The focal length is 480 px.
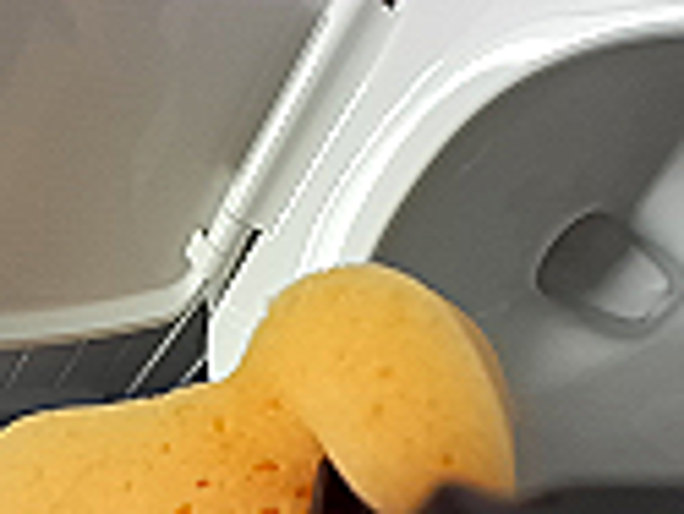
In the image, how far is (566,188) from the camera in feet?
1.228

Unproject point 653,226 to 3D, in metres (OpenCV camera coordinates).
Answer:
(0.224, -0.022, 0.365)

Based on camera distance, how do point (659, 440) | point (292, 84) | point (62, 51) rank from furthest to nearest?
point (659, 440)
point (292, 84)
point (62, 51)

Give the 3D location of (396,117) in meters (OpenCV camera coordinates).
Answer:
(0.024, -0.063, 0.219)

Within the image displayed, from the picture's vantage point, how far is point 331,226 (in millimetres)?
239

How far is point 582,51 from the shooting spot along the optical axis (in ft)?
0.597

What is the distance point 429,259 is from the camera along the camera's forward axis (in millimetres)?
323

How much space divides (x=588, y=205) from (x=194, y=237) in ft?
1.018

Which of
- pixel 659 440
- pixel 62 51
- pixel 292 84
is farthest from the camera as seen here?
pixel 659 440

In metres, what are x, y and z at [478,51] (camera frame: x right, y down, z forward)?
(0.055, -0.083, 0.198)

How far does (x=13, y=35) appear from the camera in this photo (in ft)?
0.567

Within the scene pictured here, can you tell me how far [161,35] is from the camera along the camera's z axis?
0.650ft

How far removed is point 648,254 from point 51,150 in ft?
1.336

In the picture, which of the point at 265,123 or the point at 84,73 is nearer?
the point at 84,73

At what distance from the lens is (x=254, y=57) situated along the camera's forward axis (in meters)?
0.220

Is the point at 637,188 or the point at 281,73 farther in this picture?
the point at 637,188

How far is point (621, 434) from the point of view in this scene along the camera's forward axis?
13.54 inches

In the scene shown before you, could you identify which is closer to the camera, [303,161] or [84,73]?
[84,73]

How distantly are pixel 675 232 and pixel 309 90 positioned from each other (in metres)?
0.282

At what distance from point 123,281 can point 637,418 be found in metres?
0.350

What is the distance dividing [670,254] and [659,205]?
3.7 centimetres

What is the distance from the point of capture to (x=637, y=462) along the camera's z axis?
13.25 inches

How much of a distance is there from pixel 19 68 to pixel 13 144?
33 millimetres
